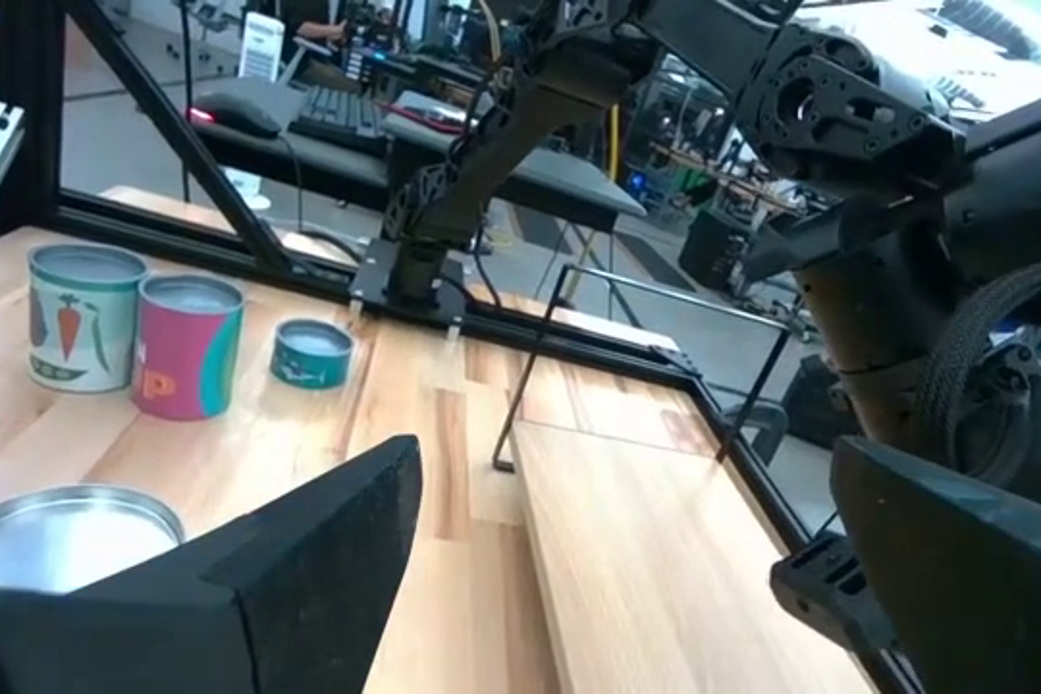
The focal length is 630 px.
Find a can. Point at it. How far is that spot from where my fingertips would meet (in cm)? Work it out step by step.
Where the fingertips would meet: at (638, 458), depth: about 10.9 cm
Can: at (87, 278), depth: about 39.6 cm
Ahead = object depth - fingertip depth = 39.6 - 10.9 = 28.7 cm
Right of the fingertips: about -32.4 cm
Down from the fingertips: about -6.6 cm
Distance = sqrt(ahead^2 + right^2 + down^2) = sqrt(28.7^2 + (-32.4)^2 + (-6.6)^2) = 43.8 cm
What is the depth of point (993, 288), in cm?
20.5
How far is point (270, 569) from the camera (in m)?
0.063
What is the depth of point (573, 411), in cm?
65.3
